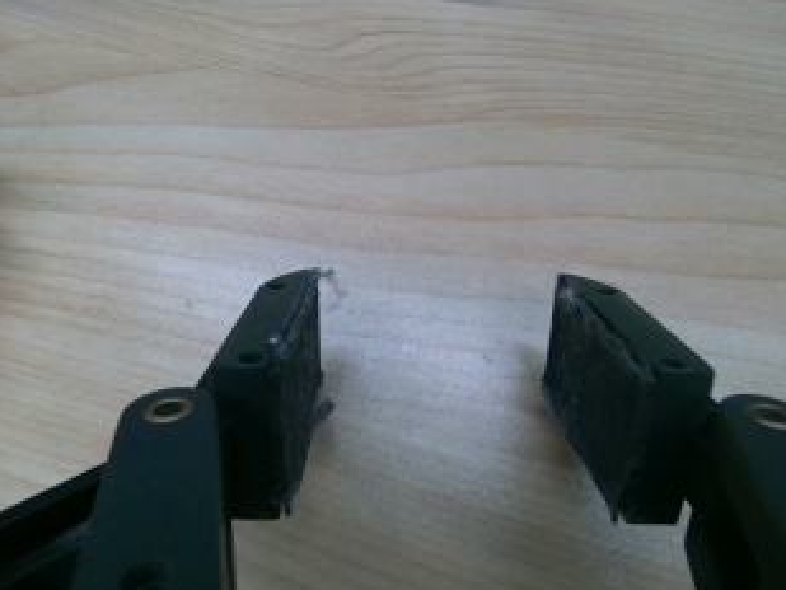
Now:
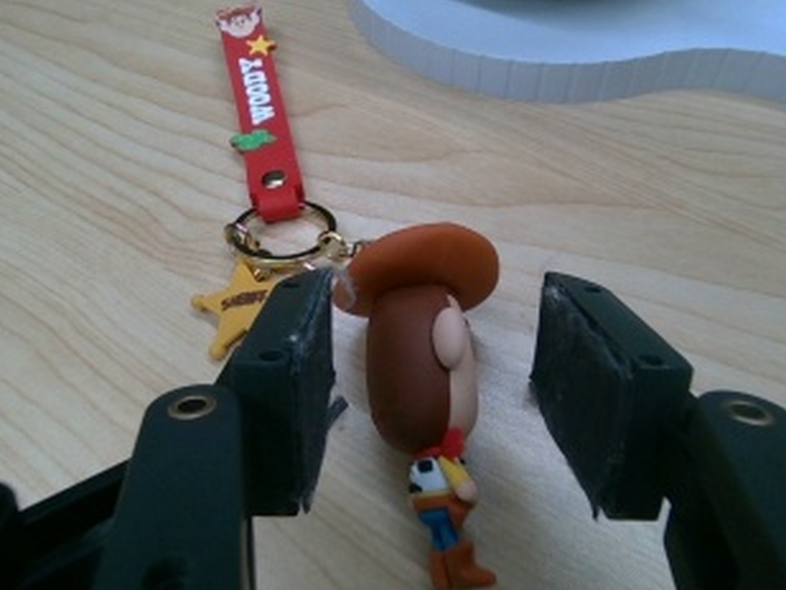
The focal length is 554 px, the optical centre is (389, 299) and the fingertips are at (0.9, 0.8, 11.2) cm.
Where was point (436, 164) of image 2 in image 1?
out of view
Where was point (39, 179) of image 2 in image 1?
out of view
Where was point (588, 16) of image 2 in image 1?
out of view
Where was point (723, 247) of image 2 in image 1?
[269, 93]
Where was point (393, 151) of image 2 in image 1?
out of view
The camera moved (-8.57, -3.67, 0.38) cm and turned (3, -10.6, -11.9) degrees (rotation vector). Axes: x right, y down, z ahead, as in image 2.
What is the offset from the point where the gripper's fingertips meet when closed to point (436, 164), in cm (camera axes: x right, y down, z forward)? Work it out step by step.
Match in image 1: out of view, so can't triangulate
Depth ≈ 17.7 cm
Right of the camera = (x − centre x) × depth ÷ focal length = (436 − 389) × 17.7 ÷ 554 = 1.5 cm
Down from the camera = (y − centre y) × depth ÷ focal length = (164 − 299) × 17.7 ÷ 554 = -4.3 cm
Offset = (right, down, depth) − fingertips = (1.5, -4.3, 17.7) − (0.9, 0.8, 11.2) = (0.6, -5.1, 6.5) cm
Between the fingers? no
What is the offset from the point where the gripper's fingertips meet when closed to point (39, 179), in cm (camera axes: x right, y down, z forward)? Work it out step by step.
Match in image 1: out of view, so can't triangulate
Depth ≈ 18.7 cm
Right of the camera = (x − centre x) × depth ÷ focal length = (39 − 389) × 18.7 ÷ 554 = -11.8 cm
Down from the camera = (y − centre y) × depth ÷ focal length = (179 − 299) × 18.7 ÷ 554 = -4.1 cm
Offset = (right, down, depth) − fingertips = (-11.8, -4.1, 18.7) − (0.9, 0.8, 11.2) = (-12.7, -4.9, 7.5) cm
Between the fingers? no
